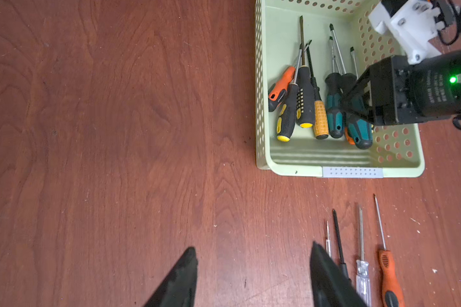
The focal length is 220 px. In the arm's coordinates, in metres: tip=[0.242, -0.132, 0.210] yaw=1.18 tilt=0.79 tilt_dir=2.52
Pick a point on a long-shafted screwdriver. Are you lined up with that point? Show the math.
Long-shafted screwdriver: at (321, 130)
Spot straight below the gripper: (221, 215)
Error right in the image ≈ 0.144 m
Error up in the image ≈ 0.112 m
Image right, in the arm's axes = (cos(yaw), sin(yaw)) = (cos(1.18), sin(1.18)) = (0.381, 0.925)
Image up, in the arm's axes = (-sin(yaw), cos(yaw)) = (-0.925, 0.381)
Move = error right × image right + error up × image up = 0.144 × (0.381, 0.925) + 0.112 × (-0.925, 0.381) = (-0.049, 0.176) m
Target = tip + move = (0.242, -0.132) + (-0.049, 0.176) = (0.193, 0.044) m
Distance to move = √((-0.049)² + 0.176²) = 0.183 m
Lined up (within 0.02 m)? 0.183 ≥ 0.02, so no
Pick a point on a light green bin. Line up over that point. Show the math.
Light green bin: at (306, 157)
Spot straight below the gripper: (221, 215)
Error right in the image ≈ 0.125 m
Error up in the image ≈ 0.075 m
Image right, in the arm's axes = (cos(yaw), sin(yaw)) = (cos(1.18), sin(1.18)) = (0.381, 0.925)
Image up, in the arm's axes = (-sin(yaw), cos(yaw)) = (-0.925, 0.381)
Move = error right × image right + error up × image up = 0.125 × (0.381, 0.925) + 0.075 × (-0.925, 0.381) = (-0.022, 0.144) m
Target = tip + move = (0.242, -0.132) + (-0.022, 0.144) = (0.220, 0.012) m
Distance to move = √((-0.022)² + 0.144²) = 0.146 m
Already lined up (within 0.02 m)? 0.146 ≥ 0.02, so no
